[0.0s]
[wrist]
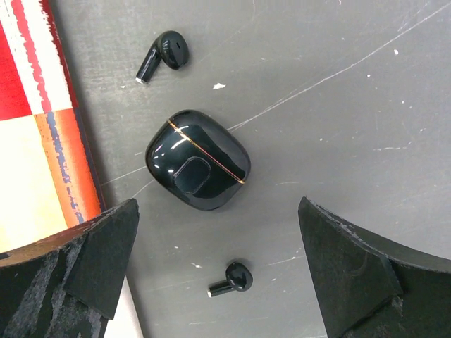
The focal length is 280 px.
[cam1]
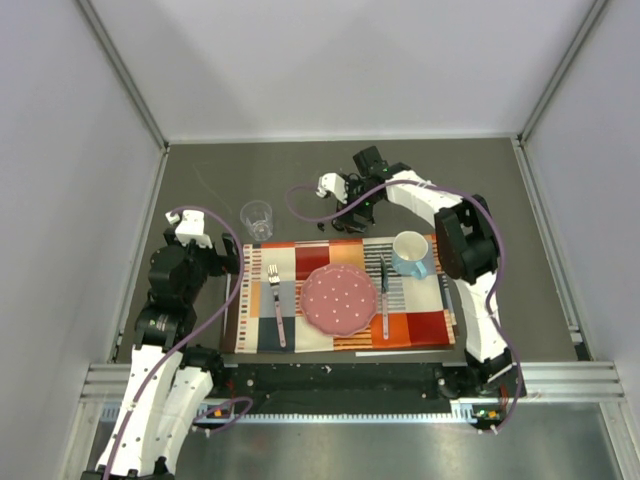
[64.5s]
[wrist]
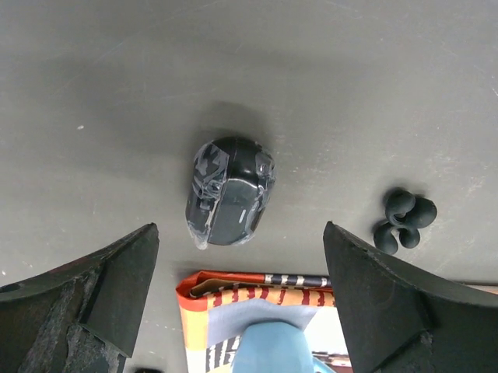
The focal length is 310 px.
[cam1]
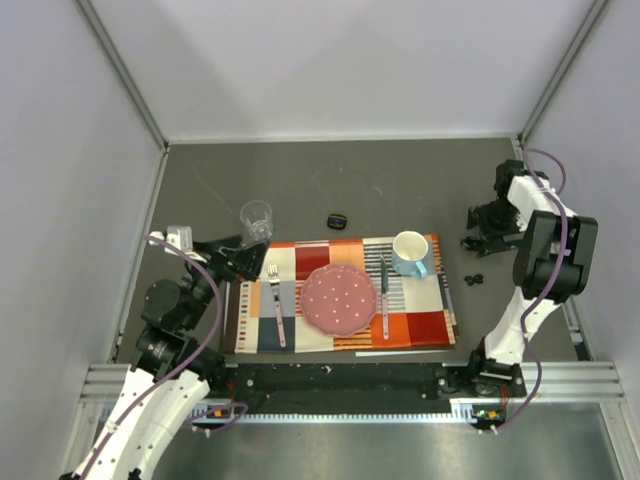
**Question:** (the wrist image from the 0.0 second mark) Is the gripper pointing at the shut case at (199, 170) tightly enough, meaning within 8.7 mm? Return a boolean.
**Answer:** false

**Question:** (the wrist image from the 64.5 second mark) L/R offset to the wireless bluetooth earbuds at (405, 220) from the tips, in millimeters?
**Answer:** 92 mm right to line up with the wireless bluetooth earbuds at (405, 220).

